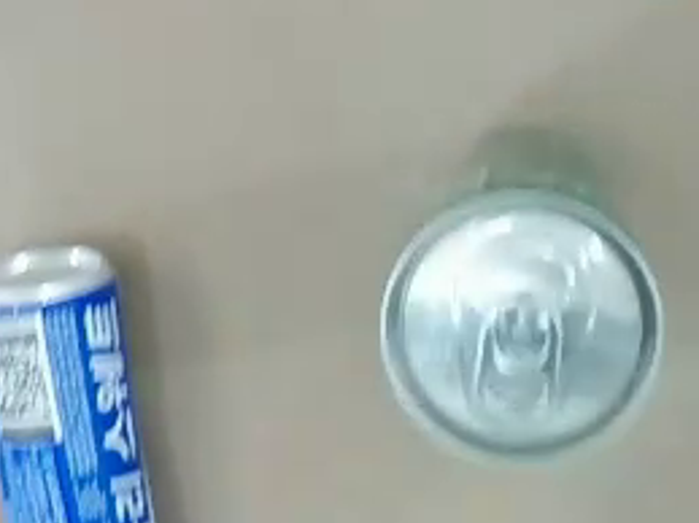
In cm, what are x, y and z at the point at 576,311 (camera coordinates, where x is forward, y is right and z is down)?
(16.9, 4.0, 0.9)

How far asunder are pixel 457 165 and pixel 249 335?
0.091 meters

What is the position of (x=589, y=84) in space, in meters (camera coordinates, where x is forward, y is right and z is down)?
(0.287, 0.072, -0.056)

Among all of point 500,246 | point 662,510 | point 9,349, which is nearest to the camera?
point 500,246

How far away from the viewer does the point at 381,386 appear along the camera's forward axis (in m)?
0.323

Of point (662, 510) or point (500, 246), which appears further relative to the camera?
point (662, 510)

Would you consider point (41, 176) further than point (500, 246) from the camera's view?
Yes

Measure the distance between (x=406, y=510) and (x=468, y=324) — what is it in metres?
0.178

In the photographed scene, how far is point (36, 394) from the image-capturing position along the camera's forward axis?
0.291 metres

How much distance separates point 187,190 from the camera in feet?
1.046

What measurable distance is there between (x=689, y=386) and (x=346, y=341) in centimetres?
11.6

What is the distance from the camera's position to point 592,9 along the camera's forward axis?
282 millimetres

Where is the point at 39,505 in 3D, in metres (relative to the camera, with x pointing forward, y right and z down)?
(0.301, -0.105, 0.076)

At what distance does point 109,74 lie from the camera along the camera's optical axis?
0.314 metres

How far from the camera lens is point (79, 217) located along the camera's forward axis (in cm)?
32.8

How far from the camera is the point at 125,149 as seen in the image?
1.047ft

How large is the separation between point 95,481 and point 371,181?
0.429 feet

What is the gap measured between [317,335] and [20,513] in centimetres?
11.8

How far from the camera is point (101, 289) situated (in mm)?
300

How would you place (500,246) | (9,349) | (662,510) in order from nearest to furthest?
(500,246)
(9,349)
(662,510)

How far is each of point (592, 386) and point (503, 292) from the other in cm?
2.4

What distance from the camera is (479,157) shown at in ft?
0.981
